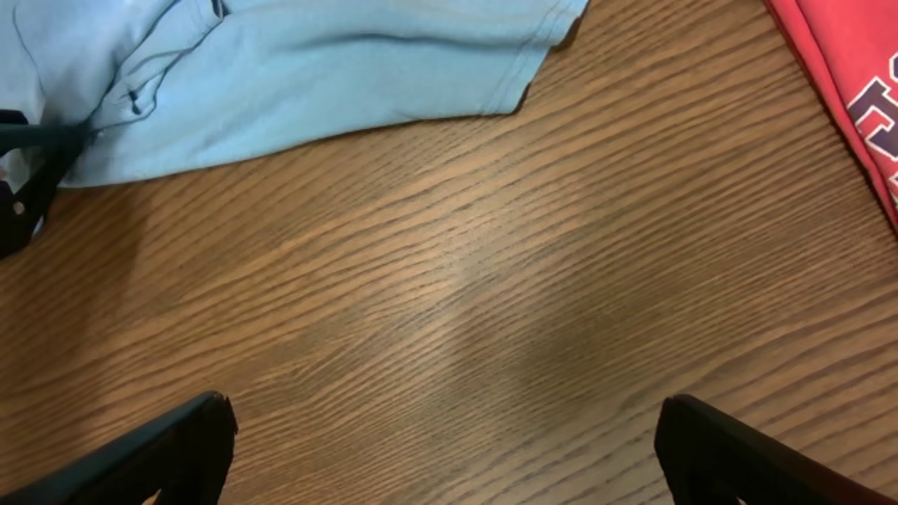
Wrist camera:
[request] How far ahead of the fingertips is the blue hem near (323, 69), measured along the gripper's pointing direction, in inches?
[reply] 9
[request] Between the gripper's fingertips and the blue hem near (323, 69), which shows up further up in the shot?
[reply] the blue hem near (323, 69)
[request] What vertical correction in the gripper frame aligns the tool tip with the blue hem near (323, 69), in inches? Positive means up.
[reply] 2
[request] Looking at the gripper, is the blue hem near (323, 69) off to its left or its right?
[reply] left
